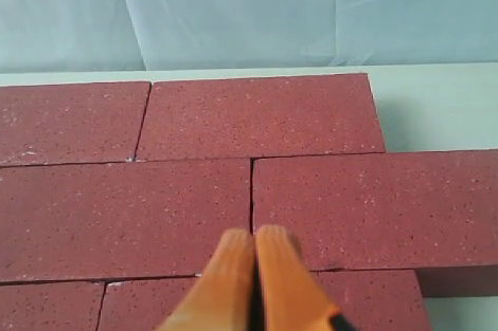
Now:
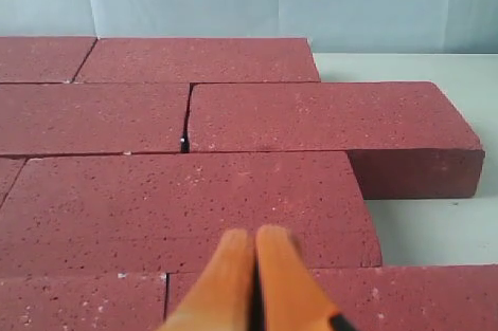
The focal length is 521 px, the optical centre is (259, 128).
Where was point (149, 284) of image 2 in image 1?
out of view
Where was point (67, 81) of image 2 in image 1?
[129, 159]
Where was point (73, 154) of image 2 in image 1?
[147, 276]
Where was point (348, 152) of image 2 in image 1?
[417, 272]
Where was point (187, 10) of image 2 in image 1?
[238, 27]
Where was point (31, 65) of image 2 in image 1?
[91, 132]
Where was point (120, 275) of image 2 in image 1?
out of view
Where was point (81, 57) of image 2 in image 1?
[138, 118]
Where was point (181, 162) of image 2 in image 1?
hidden
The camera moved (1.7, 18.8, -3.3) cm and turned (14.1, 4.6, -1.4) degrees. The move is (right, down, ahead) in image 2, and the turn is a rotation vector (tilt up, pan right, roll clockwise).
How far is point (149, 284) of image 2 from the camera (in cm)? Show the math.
Match in image 1: out of view, so can't triangulate
Depth by eye ≈ 28.5 cm
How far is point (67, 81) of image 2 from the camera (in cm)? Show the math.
Match in image 1: (129, 159)
Lens distortion: small
With the camera's turn undone = (129, 159) rotated by (-14.1, -4.6, 1.4) degrees = (74, 291)
Parallax in y = 291 − 81 = 210 px
Pixels from centre = 291 − 128 = 163 px
Depth = (focal length × move down − pixels from centre × move ahead) / parallax = (521 × 18.8 − 163 × (-3.3)) / 210 = (9794.8 − (-537.9)) / 210 = 10332.7 / 210 = 49.2 cm
